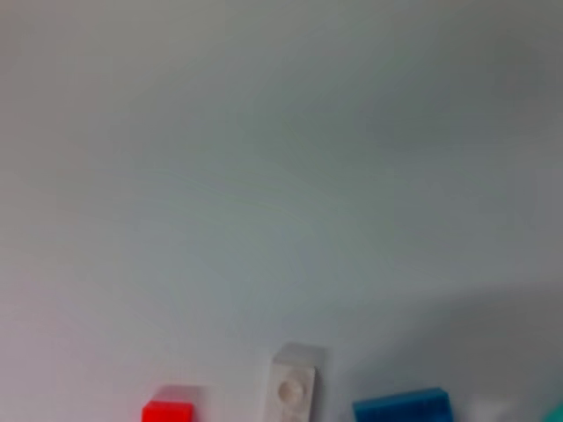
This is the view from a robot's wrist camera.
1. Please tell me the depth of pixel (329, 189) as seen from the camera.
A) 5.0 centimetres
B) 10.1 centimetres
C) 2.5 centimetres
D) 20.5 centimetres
D
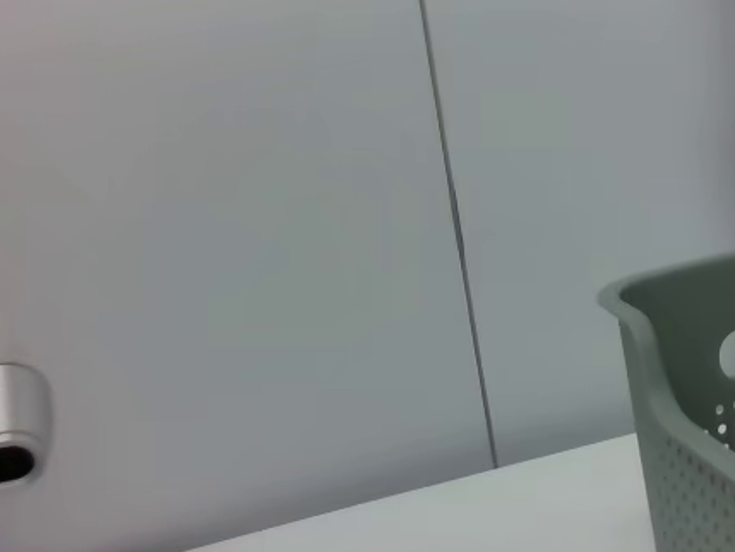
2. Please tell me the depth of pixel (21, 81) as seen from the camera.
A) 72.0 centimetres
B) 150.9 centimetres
A
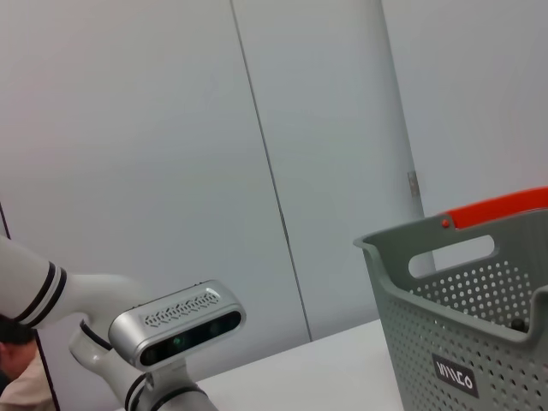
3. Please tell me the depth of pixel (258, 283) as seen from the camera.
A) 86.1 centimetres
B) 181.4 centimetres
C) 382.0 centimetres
A
